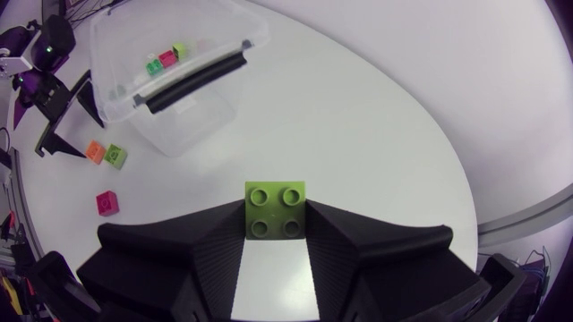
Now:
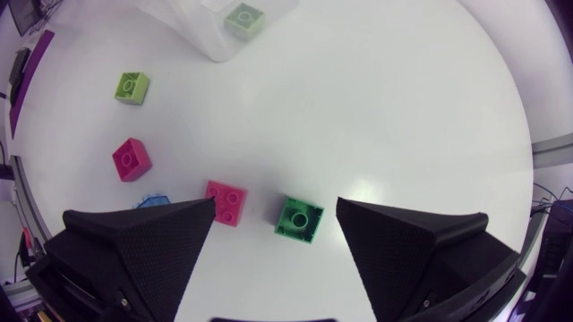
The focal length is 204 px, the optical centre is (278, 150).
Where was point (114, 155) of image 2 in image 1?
[97, 197]
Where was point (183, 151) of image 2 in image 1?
[139, 209]
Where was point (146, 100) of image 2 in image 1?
[123, 168]
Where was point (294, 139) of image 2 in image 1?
hidden
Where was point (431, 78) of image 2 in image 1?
[335, 184]
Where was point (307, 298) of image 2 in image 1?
out of view
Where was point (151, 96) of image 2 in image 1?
[127, 165]
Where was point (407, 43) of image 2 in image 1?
[320, 153]
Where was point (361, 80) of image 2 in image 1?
hidden
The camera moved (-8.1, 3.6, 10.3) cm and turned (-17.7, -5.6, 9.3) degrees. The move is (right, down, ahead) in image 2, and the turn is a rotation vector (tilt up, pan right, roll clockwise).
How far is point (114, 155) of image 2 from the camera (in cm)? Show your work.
In image 1: (97, 197)
Lens distortion: too large to triangulate
Depth ~ 15.5 cm
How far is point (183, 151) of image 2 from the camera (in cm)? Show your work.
In image 1: (139, 209)
Lens distortion: too large to triangulate
Depth ~ 17.9 cm
